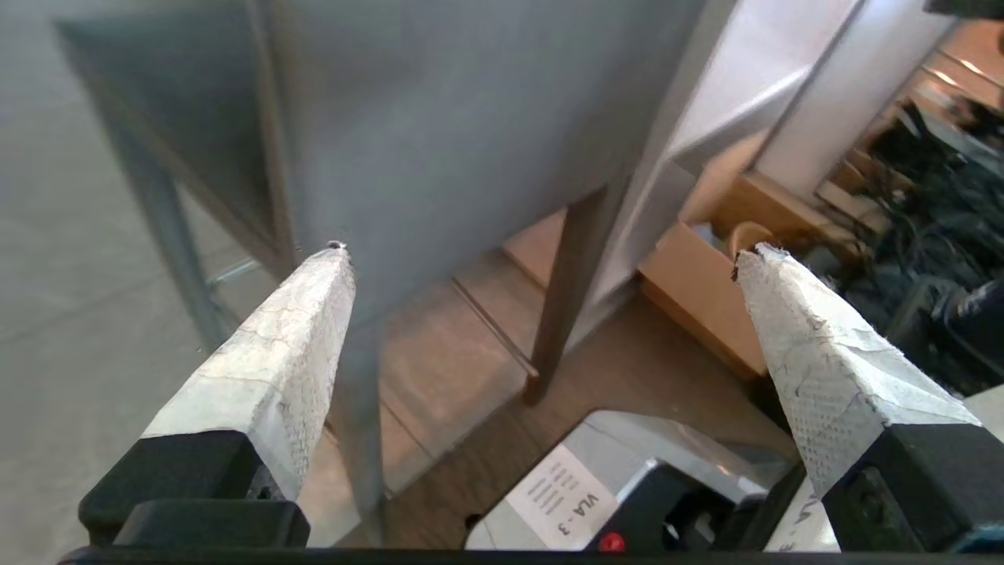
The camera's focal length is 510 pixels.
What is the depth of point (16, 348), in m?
0.815
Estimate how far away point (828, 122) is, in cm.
90.2
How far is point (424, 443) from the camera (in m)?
0.857
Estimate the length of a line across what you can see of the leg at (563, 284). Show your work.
Physical size ≈ 5.4 cm
Edges: (550, 279), (587, 294)
Size in the image = √((587 - 550)² + (294 - 279)²) = 40 px
